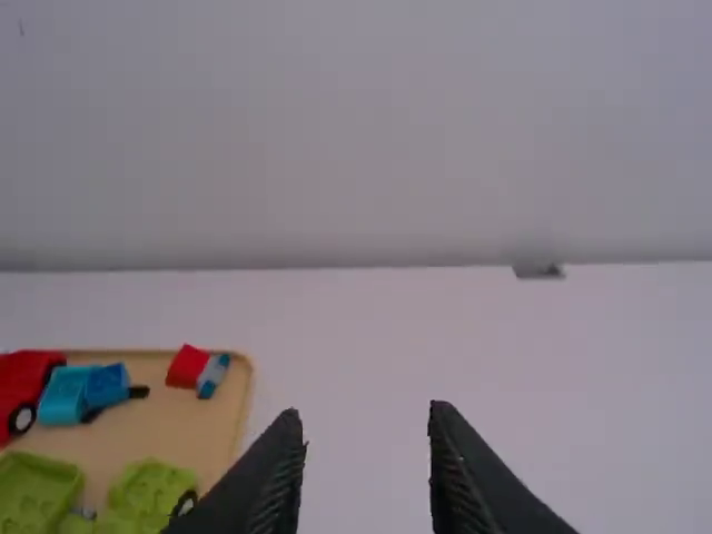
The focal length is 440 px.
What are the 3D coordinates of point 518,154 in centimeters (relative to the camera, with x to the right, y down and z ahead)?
(18.3, -14.0, 51.7)

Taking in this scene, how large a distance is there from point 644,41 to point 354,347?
44.2 centimetres

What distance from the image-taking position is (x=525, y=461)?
372mm

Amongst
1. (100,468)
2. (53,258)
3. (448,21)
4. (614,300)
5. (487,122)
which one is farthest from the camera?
(53,258)

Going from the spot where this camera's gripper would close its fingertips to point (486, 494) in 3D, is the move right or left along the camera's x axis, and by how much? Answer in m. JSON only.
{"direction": "right", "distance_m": 0.017}

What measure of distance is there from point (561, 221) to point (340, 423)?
39.3cm

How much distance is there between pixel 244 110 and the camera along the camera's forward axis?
47.5 centimetres

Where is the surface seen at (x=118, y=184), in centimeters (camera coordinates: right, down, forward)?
(-29.8, -10.5, 51.9)

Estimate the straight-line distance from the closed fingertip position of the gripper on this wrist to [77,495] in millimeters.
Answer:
343

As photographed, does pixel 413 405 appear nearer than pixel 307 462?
No

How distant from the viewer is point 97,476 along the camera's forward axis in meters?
0.355

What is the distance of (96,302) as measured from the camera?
0.523 meters

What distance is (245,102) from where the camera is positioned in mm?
470

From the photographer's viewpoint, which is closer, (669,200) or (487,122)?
(487,122)

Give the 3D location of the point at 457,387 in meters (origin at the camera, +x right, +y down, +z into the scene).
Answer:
(0.092, 0.116, 0.431)

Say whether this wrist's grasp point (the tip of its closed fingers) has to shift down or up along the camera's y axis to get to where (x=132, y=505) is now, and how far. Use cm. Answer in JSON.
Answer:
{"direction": "down", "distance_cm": 13.7}

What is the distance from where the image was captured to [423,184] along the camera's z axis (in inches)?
21.12

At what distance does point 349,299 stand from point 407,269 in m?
0.097

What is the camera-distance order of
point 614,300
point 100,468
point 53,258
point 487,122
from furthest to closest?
point 53,258
point 614,300
point 487,122
point 100,468

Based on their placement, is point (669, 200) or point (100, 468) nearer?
point (100, 468)

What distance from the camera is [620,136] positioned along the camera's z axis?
20.02 inches

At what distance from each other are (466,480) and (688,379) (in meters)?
0.490

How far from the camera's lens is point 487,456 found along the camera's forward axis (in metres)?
0.069

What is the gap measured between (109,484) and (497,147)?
1.677 ft

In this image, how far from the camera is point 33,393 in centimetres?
39.3

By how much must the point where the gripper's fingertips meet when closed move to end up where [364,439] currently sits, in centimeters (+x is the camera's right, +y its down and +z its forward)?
(-0.2, 11.6, 29.2)

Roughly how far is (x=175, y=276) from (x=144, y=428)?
22.6 centimetres
